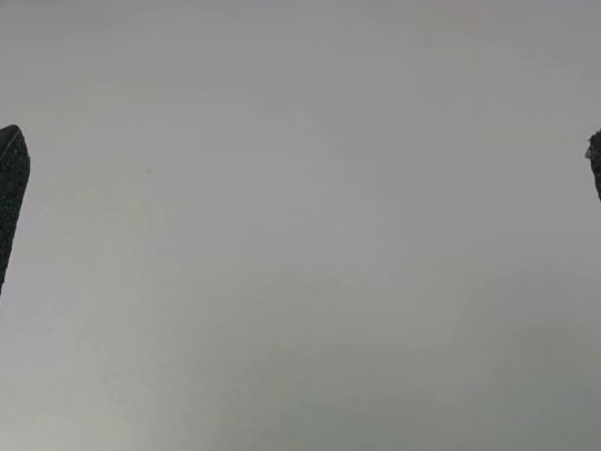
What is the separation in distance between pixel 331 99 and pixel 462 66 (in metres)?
0.07

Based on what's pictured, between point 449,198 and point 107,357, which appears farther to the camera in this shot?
point 449,198

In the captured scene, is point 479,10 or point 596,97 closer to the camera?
point 596,97

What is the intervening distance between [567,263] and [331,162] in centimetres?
10.3

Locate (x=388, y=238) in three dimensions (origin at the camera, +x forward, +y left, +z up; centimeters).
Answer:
(28.3, -3.4, -0.4)

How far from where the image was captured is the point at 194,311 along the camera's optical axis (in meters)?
0.26

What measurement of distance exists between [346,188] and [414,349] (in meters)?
0.08

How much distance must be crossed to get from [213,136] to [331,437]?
0.15m

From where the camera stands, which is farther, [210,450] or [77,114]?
[77,114]

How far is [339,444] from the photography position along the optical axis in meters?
0.23

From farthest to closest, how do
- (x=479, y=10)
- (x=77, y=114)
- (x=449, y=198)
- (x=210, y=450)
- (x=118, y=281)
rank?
(x=479, y=10), (x=77, y=114), (x=449, y=198), (x=118, y=281), (x=210, y=450)

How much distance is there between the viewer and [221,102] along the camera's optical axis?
34.2 centimetres

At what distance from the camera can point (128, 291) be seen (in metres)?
0.26

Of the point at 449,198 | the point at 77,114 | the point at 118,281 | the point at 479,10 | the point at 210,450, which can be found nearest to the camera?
the point at 210,450

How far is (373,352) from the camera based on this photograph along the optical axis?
24.8 cm

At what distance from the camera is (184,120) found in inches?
13.07

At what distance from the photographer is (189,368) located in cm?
24.2

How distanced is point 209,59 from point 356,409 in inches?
8.20

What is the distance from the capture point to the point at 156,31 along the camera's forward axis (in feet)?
1.27

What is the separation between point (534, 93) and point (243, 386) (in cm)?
20.8

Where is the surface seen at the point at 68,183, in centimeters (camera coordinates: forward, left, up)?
(30.3, 10.0, 1.8)

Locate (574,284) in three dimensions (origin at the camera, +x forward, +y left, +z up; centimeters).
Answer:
(26.9, -10.0, -2.1)

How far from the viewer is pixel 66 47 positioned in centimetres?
37.6
